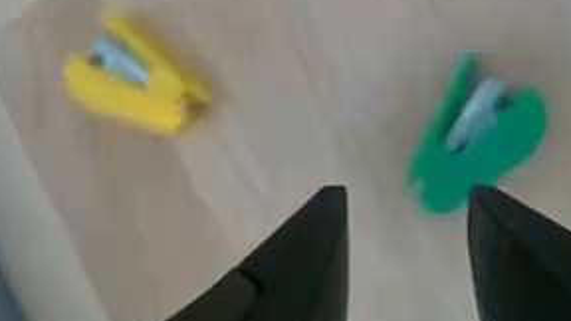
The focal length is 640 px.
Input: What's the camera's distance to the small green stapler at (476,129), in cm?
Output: 14.9 centimetres.
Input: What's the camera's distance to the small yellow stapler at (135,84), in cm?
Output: 17.6 centimetres.
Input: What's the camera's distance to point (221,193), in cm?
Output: 18.9 centimetres.
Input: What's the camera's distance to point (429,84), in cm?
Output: 16.4 centimetres.
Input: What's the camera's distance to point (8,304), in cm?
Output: 21.9 centimetres.
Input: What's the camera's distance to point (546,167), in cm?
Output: 15.7 centimetres.
